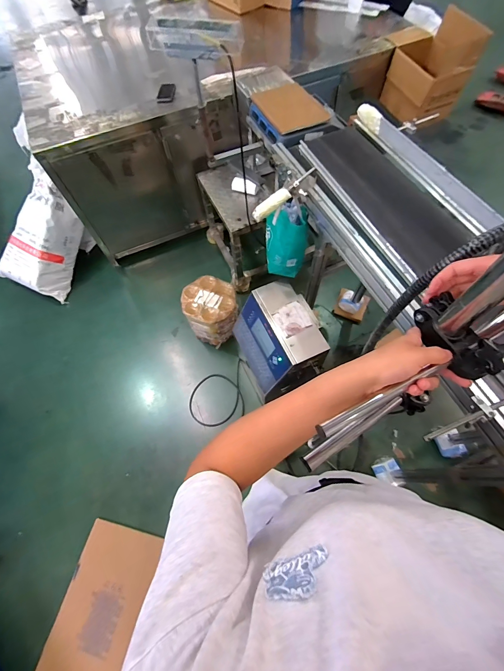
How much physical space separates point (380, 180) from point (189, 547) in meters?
1.17

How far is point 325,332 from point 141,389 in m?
1.12

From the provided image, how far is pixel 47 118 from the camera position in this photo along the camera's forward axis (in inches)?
54.49

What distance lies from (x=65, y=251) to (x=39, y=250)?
13.7 centimetres

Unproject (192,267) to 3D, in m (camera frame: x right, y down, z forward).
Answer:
(-0.415, -0.472, 2.044)

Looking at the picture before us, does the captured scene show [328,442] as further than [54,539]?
No

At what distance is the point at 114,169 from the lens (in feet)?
4.86

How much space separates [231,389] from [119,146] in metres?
1.33

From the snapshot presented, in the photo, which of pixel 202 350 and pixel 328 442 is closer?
pixel 328 442

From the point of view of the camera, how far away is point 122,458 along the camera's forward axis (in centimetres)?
149.2

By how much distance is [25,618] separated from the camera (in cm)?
114.7

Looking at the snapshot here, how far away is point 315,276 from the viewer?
1260 millimetres

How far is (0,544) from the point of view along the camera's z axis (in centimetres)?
125.6

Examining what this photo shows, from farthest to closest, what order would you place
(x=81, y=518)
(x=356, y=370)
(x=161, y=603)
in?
(x=81, y=518)
(x=356, y=370)
(x=161, y=603)

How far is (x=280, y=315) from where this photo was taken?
116.8cm

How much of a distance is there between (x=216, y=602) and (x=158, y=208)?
200.5 centimetres

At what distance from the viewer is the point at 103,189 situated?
1616 millimetres

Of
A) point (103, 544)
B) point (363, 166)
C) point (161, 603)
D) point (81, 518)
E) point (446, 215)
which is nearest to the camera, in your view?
point (161, 603)

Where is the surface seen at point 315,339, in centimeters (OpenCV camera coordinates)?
(23.9, 1.4, 110.9)

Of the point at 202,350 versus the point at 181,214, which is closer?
the point at 202,350

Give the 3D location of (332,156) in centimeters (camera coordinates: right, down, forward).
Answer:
(29.7, -66.3, 109.1)

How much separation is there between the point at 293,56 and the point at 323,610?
291.9 cm

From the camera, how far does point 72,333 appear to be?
6.140ft
